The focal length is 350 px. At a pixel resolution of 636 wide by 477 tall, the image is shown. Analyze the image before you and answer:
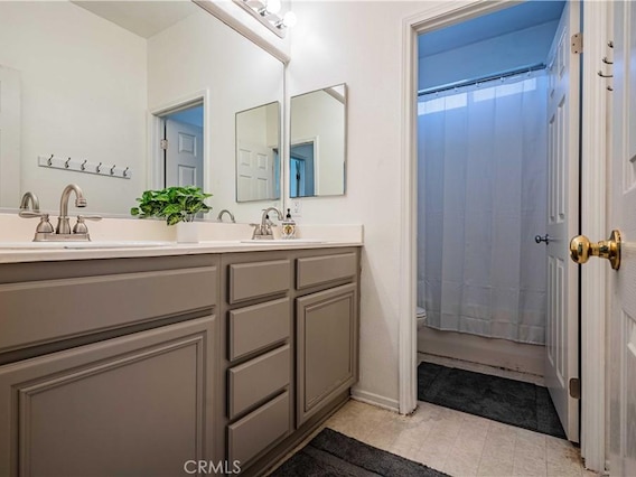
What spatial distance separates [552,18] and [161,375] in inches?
119

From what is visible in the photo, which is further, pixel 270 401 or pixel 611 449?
pixel 270 401

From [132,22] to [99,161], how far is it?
2.09 feet

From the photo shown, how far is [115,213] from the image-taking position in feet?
4.55

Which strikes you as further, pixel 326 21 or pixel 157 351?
pixel 326 21

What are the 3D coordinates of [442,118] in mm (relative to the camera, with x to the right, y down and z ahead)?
(944, -914, 2698)

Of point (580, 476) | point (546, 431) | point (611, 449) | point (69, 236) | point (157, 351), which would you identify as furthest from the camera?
point (546, 431)

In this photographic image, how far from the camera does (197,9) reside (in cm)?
172

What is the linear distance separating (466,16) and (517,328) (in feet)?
6.35

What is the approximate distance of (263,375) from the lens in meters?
1.25

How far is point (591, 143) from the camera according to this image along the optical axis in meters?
1.40

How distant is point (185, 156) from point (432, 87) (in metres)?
2.05

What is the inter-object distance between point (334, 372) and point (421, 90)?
2.27 metres

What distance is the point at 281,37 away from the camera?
2.15 metres

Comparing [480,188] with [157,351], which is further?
[480,188]

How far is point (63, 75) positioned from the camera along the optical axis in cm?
125

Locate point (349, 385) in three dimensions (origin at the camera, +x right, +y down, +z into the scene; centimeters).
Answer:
(16, 77, 184)

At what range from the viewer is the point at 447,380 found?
2.25 m

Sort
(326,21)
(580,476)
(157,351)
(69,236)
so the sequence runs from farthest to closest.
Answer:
(326,21) > (580,476) > (69,236) > (157,351)

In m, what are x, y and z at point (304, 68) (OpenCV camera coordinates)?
(-0.09, -1.05, 2.17)

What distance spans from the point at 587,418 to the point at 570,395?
0.47 feet

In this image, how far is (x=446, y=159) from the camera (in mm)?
2675

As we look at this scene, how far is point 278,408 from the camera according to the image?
52.1 inches
